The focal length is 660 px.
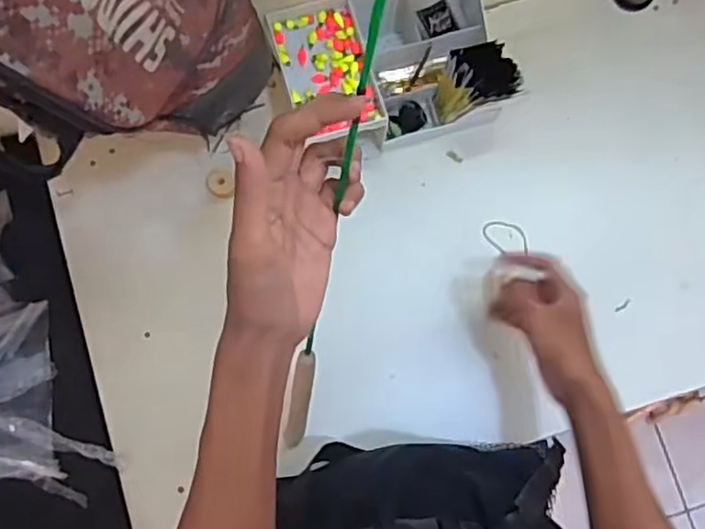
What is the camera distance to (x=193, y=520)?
1.249ft

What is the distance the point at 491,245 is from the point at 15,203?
1.732 ft

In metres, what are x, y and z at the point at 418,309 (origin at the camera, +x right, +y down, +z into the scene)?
(0.075, 0.052, 0.754)

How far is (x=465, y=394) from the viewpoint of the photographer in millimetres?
720

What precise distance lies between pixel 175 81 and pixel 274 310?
211 mm

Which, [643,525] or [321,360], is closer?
[643,525]

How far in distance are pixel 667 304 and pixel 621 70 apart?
0.285 metres

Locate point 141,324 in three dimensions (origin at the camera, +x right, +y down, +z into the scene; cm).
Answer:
(-23.1, 6.7, 72.8)

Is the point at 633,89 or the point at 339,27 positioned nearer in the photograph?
the point at 339,27

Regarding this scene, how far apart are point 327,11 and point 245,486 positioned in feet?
1.649

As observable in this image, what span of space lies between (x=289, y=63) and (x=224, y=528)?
0.472 m

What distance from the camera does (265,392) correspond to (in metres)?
0.389

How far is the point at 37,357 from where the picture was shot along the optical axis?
0.705m

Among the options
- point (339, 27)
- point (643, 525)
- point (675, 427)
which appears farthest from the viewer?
point (675, 427)

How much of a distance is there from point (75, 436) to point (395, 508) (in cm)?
37.4

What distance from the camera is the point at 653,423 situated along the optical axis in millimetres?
1359

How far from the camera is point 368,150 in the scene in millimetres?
750

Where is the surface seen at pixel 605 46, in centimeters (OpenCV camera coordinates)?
(30.6, -26.3, 80.3)

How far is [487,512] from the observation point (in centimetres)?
49.8

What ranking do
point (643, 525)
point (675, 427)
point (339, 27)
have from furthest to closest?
1. point (675, 427)
2. point (339, 27)
3. point (643, 525)

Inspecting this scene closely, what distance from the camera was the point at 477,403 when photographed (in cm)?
71.4

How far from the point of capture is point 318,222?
406 millimetres
